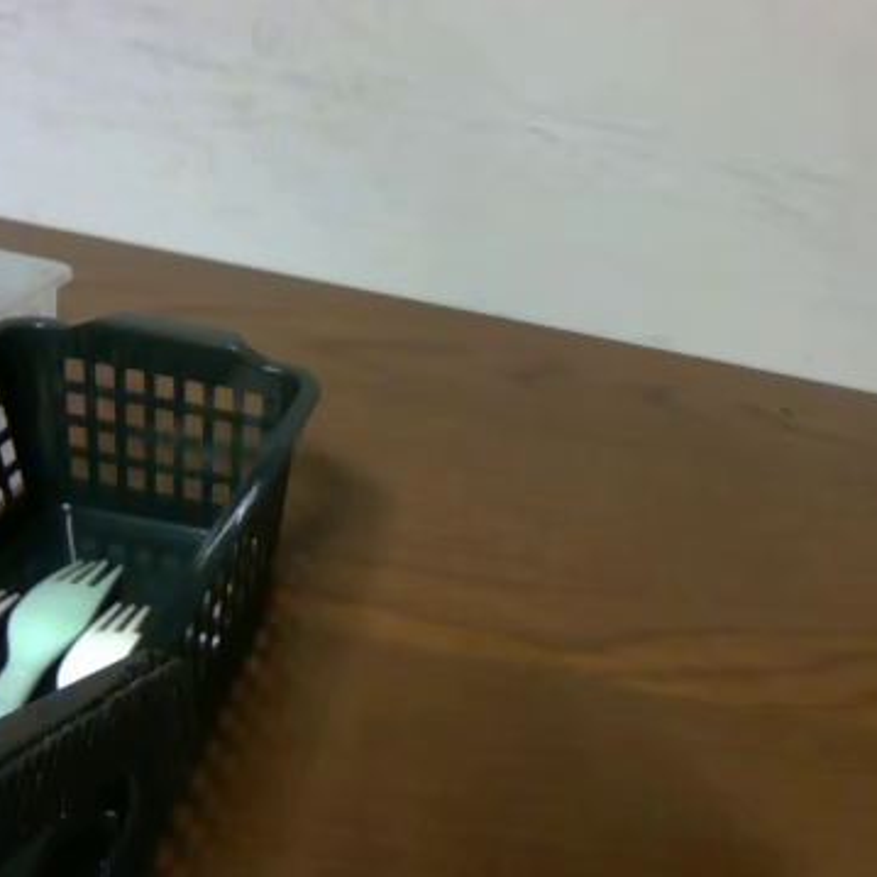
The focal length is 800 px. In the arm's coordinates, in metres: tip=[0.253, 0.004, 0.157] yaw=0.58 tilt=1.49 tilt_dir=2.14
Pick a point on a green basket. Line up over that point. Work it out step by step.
Green basket: pixel (150, 416)
Spot straight below the gripper: below the image
Gap right in the image ~ -0.156 m
Gap up in the image ~ 0.217 m
Image right, in the arm's axes = (cos(yaw), sin(yaw)) = (cos(0.58), sin(0.58)) = (0.836, 0.548)
Image up, in the arm's axes = (-sin(yaw), cos(yaw)) = (-0.548, 0.836)
Move = gap right * image right + gap up * image up = -0.156 * (0.836, 0.548) + 0.217 * (-0.548, 0.836) = (-0.249, 0.096) m
New position = tip + move = (0.253, 0.004) + (-0.249, 0.096) = (0.004, 0.100) m
Distance to move = sqrt((-0.249)**2 + 0.096**2) = 0.267 m
Lined up to begin with (within 0.02 m)? 0.267 >= 0.02, so no
